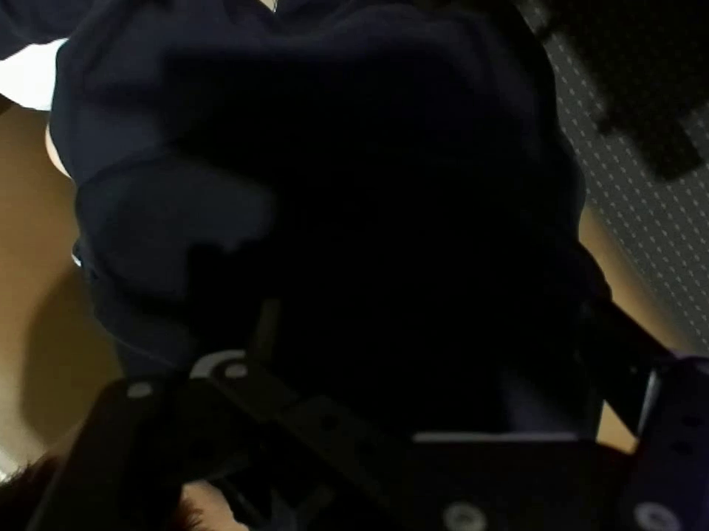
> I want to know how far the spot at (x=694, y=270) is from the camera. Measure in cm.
about 126.0 cm
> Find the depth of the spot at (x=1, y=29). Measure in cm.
about 49.4 cm
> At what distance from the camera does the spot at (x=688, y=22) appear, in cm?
about 105.6 cm
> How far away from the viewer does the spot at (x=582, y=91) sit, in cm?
about 115.7 cm
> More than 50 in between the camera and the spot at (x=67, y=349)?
nope
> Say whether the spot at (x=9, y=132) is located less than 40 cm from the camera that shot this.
nope
